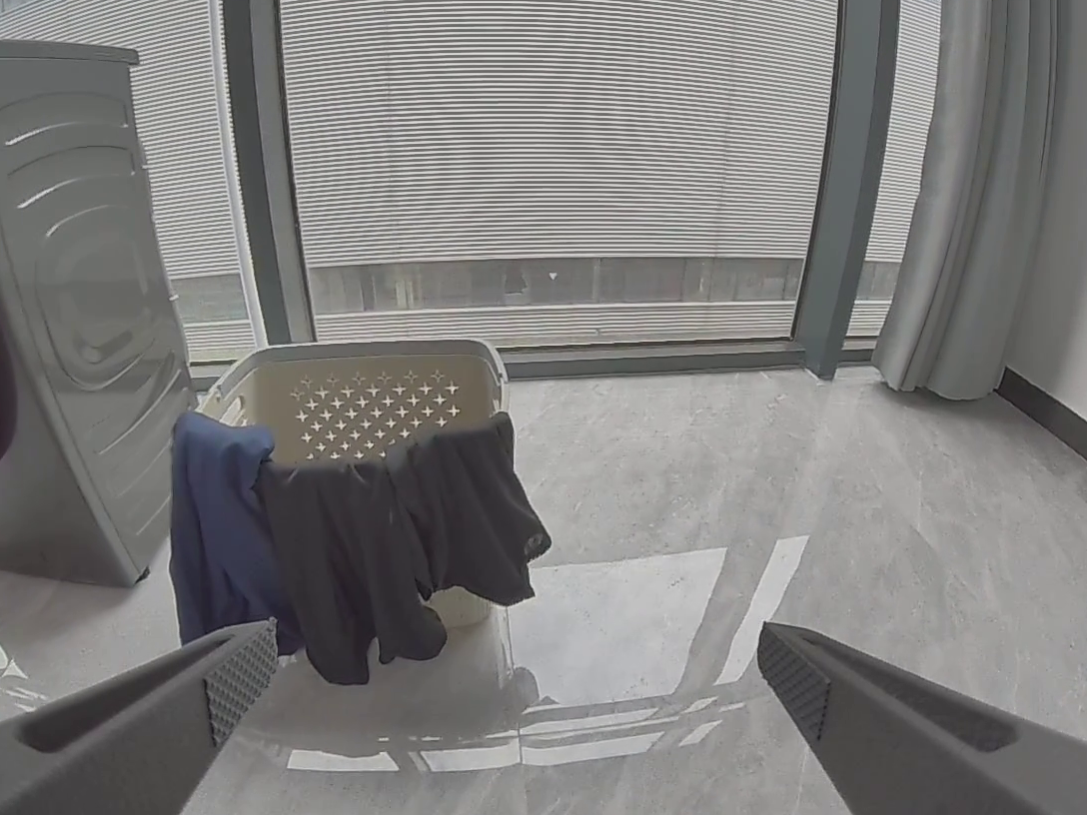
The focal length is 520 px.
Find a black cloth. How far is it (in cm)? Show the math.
Pixel: (459, 488)
Opposite edges: (419, 535), (529, 501)
Span in the image = √((529 − 419)² + (535 − 501)²) = 115 px
Actual span ≈ 12.7 cm
Depth = focal length × actual span ÷ span in the image = 520 × 12.7 ÷ 115 = 57.4 cm
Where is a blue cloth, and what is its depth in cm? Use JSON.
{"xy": [226, 573], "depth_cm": 54.6}
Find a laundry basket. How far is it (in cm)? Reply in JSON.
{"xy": [326, 398], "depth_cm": 77.8}
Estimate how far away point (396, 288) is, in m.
1.346
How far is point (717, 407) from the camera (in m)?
1.256
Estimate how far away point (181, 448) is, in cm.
50.6
